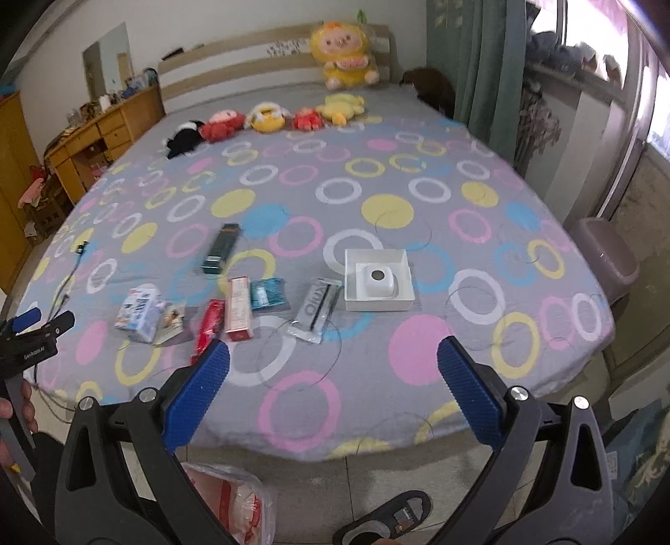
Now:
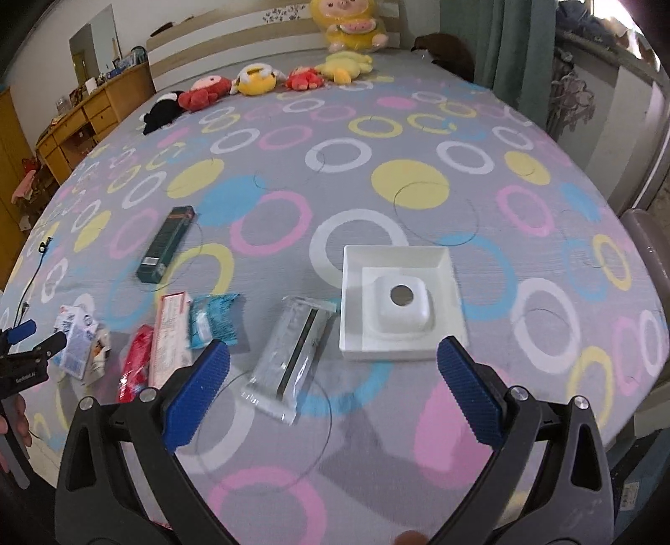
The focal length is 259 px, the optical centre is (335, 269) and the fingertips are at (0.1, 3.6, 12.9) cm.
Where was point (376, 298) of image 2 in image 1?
[363, 278]
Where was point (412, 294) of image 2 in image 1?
[383, 274]
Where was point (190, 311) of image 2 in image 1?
[251, 288]
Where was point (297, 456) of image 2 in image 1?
[321, 364]
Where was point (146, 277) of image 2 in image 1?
[210, 269]
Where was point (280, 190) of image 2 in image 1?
[301, 216]
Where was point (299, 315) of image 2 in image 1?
[320, 287]
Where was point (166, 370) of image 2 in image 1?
[240, 319]
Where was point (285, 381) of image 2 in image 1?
[314, 321]
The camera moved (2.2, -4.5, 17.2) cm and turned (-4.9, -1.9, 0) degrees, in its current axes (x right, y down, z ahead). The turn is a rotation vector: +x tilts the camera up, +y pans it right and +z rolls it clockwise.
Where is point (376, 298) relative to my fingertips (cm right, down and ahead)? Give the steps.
Same point in image 1: (363, 278)
Lens distortion: small
Corrected for the turn = (363, 278) rotated by (4.9, 1.9, 0) degrees = (372, 256)
Parallax in y = 256 − 298 = -42 px
Pixels from centre = 256 − 269 = -13 px
Depth = (focal length × move down − pixels from centre × move ahead) / parallax = (259 × (-4.5) − (-13) × 17.2) / (-42) = (-1165.5 − (-223.6)) / (-42) = -941.9 / (-42) = 22.4 cm
Right of the camera = (x − centre x) × depth / focal length = (376 − 335) × 22.4 / 259 = 3.5 cm
Down from the camera = (y − centre y) × depth / focal length = (298 − 269) × 22.4 / 259 = 2.5 cm
From the fingertips = (right, down, depth) − fingertips = (3.5, 2.5, 22.4) − (0.1, 3.6, 12.9) = (3.4, -1.1, 9.5) cm
Would closing now pinch that exact spot? no
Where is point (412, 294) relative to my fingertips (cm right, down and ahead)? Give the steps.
Same point in image 1: (383, 274)
Lens distortion: small
Corrected for the turn = (383, 274) rotated by (4.9, 1.9, 0) degrees = (392, 252)
Parallax in y = 252 − 294 = -42 px
Pixels from centre = 252 − 269 = -17 px
Depth = (focal length × move down − pixels from centre × move ahead) / parallax = (259 × (-4.5) − (-17) × 17.2) / (-42) = (-1165.5 − (-292.4)) / (-42) = -873.1 / (-42) = 20.8 cm
Right of the camera ≈ 6.4 cm
Down from the camera ≈ 2.1 cm
From the fingertips = (right, down, depth) − fingertips = (6.4, 2.1, 20.8) − (0.1, 3.6, 12.9) = (6.3, -1.5, 7.9) cm
Would closing now pinch that exact spot? no
